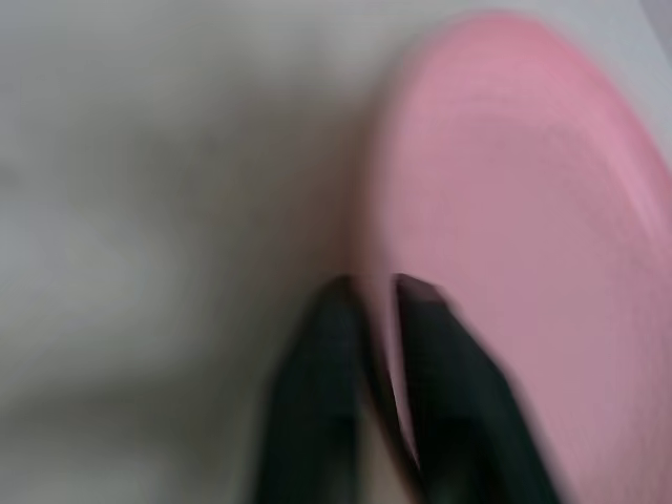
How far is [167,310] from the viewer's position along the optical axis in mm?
81

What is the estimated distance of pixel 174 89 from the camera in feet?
0.306

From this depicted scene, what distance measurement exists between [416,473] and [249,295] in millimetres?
48

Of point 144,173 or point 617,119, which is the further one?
point 617,119

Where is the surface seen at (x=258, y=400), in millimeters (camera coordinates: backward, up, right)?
(-83, -29, -16)

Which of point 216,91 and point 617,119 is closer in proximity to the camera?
point 216,91

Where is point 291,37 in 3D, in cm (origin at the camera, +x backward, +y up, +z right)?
(-11.5, 6.1, -1.3)

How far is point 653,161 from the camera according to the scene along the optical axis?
200 mm

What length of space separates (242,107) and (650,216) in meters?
0.201

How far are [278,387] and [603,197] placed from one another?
7.33 inches

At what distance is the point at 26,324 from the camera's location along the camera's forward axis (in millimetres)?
69

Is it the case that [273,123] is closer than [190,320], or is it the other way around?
[190,320]

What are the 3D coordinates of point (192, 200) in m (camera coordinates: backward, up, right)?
(-0.089, 0.012, -0.031)

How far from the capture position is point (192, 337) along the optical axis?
0.270 feet

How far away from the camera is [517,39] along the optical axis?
16.9 cm

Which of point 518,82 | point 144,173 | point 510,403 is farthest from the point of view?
point 518,82

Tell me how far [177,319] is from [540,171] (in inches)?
5.91

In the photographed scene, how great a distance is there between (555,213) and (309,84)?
11.6cm

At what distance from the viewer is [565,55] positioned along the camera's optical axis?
0.185 metres

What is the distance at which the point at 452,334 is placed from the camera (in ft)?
0.238

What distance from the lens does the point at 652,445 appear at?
0.163m

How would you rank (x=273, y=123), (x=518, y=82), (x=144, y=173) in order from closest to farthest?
1. (x=144, y=173)
2. (x=273, y=123)
3. (x=518, y=82)

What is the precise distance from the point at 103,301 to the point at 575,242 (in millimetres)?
173
